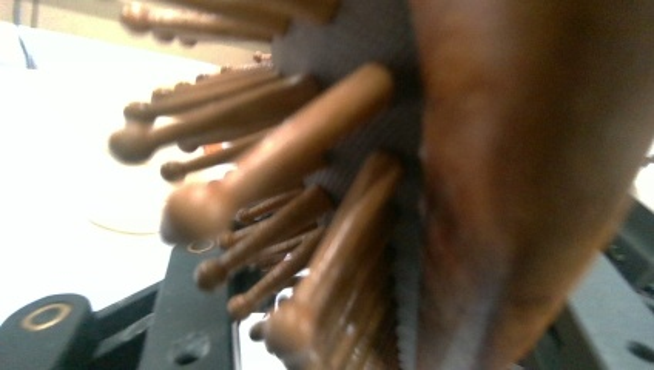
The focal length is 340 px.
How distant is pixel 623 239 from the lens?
13.5cm

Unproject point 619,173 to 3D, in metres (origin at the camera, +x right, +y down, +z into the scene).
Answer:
(0.036, -0.001, 0.041)

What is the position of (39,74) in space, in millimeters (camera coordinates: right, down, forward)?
(-327, -126, 378)

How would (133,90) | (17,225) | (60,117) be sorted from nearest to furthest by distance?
1. (17,225)
2. (60,117)
3. (133,90)

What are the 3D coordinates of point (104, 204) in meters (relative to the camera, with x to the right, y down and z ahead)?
(-0.156, 0.013, 0.233)

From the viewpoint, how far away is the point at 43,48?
46.93 inches

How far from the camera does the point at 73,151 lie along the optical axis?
0.957 feet

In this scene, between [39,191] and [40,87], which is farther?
[40,87]

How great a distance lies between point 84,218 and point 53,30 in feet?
4.46

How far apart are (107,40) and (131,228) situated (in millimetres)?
1386

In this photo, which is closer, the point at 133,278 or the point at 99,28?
the point at 133,278

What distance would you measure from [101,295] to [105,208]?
2.40 inches

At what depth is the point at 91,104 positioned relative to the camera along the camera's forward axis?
36.3cm

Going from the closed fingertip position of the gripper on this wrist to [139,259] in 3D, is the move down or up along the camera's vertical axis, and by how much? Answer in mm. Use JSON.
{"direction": "down", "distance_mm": 46}

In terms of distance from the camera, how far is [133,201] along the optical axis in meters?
0.23

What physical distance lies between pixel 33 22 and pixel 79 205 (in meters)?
1.35

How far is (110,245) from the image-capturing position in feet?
0.77

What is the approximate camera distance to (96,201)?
0.23m

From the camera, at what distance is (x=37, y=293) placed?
19.2 cm

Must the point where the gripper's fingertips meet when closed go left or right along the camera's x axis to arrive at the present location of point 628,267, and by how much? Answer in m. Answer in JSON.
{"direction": "right", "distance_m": 0.114}

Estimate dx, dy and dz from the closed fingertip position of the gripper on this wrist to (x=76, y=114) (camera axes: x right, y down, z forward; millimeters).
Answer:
(-263, -79, 222)

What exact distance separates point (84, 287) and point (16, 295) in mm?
31

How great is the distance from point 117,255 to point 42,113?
0.622ft

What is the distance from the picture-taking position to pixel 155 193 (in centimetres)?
24.4

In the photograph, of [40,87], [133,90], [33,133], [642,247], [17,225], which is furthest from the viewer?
[133,90]

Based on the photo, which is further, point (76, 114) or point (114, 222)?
point (76, 114)

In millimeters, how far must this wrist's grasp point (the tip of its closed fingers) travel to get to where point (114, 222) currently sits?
206
